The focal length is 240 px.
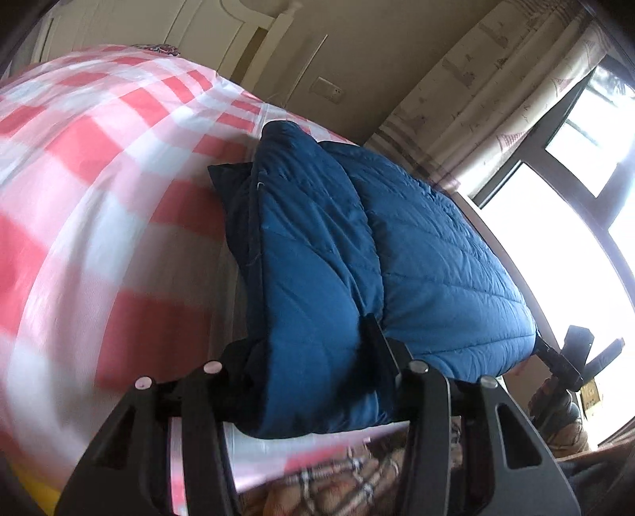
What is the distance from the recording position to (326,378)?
93 millimetres

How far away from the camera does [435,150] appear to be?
815 millimetres

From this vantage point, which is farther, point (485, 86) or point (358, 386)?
point (485, 86)

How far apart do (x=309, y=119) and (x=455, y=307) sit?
4.047 feet

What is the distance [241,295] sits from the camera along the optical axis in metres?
0.132

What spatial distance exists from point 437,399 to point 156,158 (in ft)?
0.818

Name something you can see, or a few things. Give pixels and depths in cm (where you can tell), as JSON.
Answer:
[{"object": "patterned pillow", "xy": [158, 49]}, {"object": "red-and-white checked bed", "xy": [99, 167]}, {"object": "blue quilted jacket", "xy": [429, 254], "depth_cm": 18.7}, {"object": "curtain", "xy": [476, 99], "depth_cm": 64.5}]

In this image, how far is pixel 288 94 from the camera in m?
0.985

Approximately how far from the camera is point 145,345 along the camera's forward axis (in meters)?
0.085

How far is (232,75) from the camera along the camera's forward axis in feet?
2.742

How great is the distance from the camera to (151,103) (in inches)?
7.37

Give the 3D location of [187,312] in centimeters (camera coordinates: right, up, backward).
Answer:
(-6.4, -2.6, -10.8)

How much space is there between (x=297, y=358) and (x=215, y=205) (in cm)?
13.2

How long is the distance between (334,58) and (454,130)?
25.89 inches

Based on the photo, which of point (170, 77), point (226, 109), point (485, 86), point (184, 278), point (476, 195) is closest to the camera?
point (184, 278)

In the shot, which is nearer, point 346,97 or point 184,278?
point 184,278

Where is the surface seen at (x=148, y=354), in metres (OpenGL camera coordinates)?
(-0.074, -0.042, -0.084)

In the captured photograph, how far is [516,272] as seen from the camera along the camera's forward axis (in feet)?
1.646
